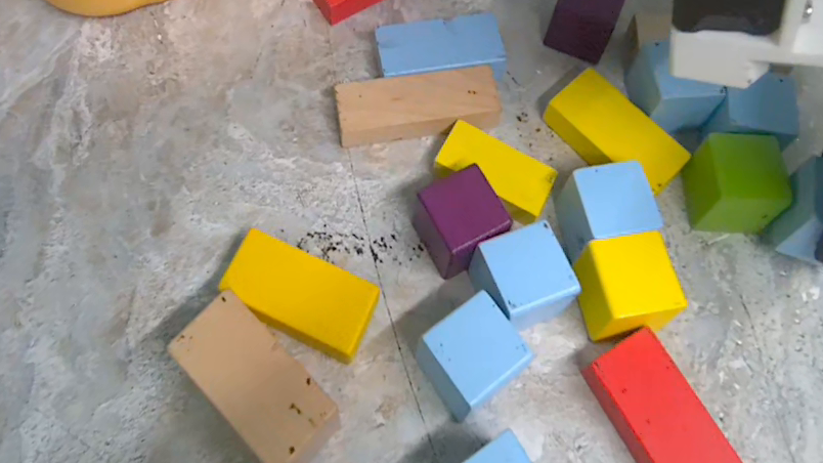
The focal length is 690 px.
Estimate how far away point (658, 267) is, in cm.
26.6
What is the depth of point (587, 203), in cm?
27.8
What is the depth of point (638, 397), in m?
0.257
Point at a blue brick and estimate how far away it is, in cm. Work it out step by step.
Position in the image: (606, 202)
Edges: (588, 167), (614, 237)
Span in the image = sqrt((614 - 588)**2 + (237 - 167)**2) = 75 px
Real span ~ 2.8 cm
Depth = focal length * real span / span in the image = 690 * 2.8 / 75 = 25.8 cm
